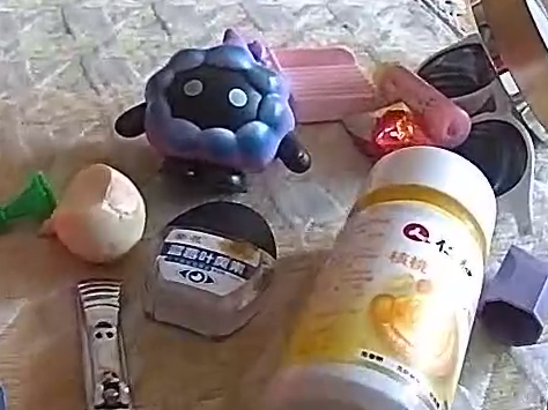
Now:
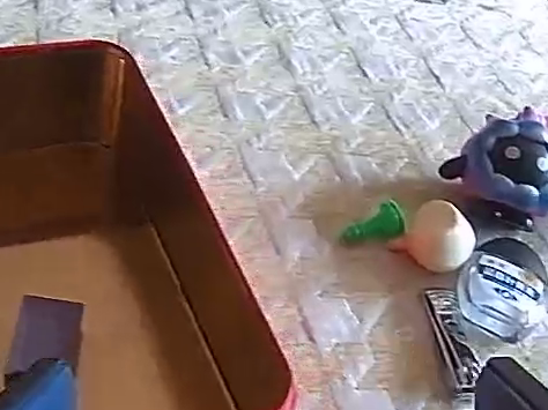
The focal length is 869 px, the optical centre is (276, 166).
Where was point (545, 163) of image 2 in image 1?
[241, 96]
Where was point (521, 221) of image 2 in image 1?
[225, 178]
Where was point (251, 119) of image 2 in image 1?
out of view
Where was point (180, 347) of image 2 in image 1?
out of view
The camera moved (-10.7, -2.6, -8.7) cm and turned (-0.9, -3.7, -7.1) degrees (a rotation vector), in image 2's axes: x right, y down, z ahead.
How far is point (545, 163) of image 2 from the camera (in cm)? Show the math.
Match in image 1: (241, 96)
Lens distortion: too large to triangulate
Depth ~ 36.7 cm
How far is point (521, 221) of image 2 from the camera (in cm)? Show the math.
Match in image 1: (225, 178)
Lens distortion: too large to triangulate
Depth ~ 37.5 cm
